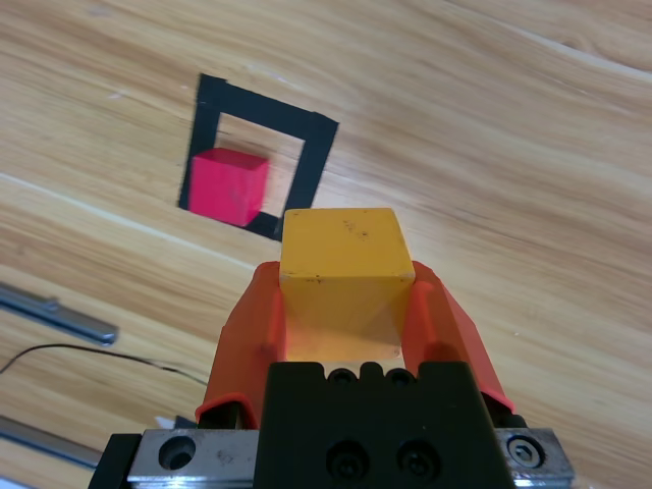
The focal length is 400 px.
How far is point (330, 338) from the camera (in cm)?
13.7
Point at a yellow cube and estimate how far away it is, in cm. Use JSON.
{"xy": [347, 272], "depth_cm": 12.0}
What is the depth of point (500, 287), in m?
0.306
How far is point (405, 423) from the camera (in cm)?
6.9
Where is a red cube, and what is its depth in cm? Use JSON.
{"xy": [227, 180], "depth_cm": 25.8}
